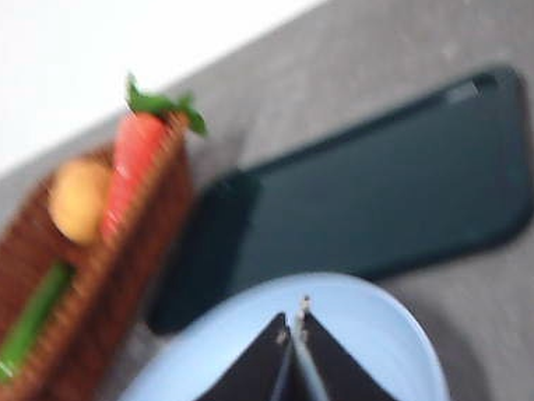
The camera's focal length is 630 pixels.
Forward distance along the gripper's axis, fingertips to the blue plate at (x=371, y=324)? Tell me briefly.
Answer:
15.9 centimetres.
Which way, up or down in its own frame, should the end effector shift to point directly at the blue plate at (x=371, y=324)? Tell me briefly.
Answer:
It's down in the gripper's frame.
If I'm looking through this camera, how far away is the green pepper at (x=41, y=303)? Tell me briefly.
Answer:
About 48.9 centimetres from the camera.
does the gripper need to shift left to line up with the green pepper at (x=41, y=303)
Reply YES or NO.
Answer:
YES.
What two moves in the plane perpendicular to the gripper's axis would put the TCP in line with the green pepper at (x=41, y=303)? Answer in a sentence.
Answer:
Move the gripper 19.5 centimetres to the left and 17.4 centimetres down.
